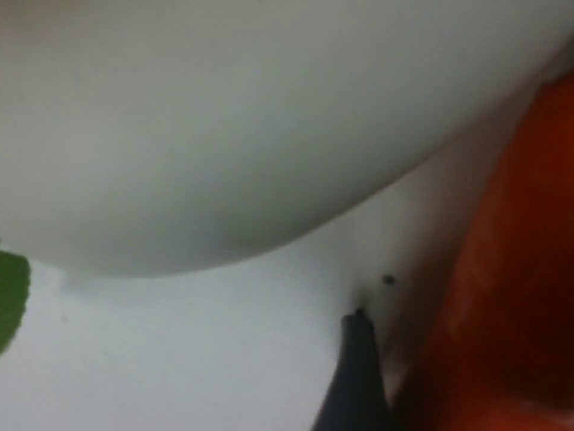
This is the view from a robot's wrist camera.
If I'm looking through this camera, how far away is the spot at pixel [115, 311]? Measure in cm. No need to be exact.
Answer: 13
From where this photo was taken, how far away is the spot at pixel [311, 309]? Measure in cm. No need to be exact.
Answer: 13
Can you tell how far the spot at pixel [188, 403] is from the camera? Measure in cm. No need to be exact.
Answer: 14
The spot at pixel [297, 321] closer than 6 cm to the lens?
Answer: No.
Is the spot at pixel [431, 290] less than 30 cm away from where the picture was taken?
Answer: Yes.
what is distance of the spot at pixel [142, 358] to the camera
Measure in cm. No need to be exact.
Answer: 14
